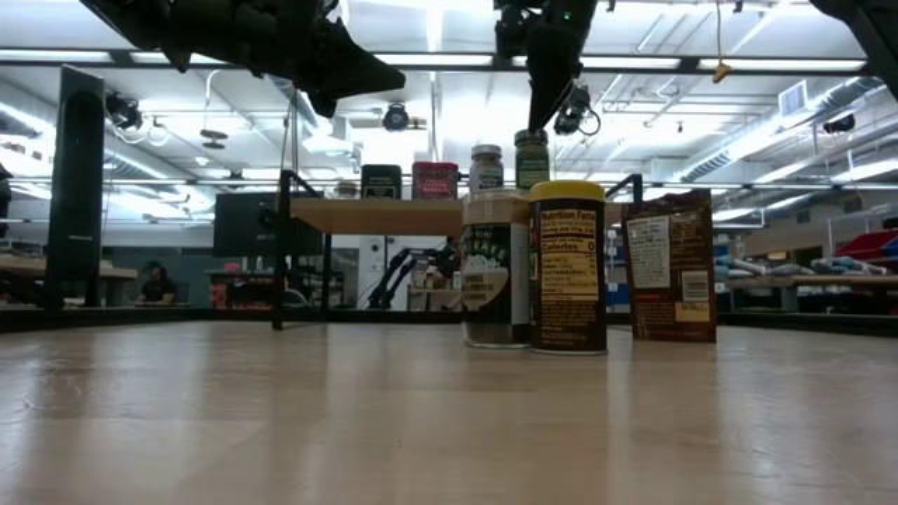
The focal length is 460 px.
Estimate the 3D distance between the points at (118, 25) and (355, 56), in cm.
21.1
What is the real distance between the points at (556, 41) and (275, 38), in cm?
28.5
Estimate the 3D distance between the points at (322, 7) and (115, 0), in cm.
17.3
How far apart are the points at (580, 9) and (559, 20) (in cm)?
2.7
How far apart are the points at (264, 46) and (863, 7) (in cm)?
54.6
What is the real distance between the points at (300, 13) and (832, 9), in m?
0.509
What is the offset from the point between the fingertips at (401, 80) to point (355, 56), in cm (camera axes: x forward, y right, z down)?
-2.0, -4.2, -1.5
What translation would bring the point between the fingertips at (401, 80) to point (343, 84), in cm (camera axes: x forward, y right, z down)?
-1.9, -5.4, 1.1
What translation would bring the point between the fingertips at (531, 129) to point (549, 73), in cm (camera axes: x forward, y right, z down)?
-4.5, 1.4, -5.5
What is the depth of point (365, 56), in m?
0.435
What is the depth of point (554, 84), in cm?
54.8
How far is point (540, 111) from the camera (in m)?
0.562
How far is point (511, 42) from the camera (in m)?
0.569
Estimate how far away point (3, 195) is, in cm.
41.1
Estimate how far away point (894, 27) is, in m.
0.405
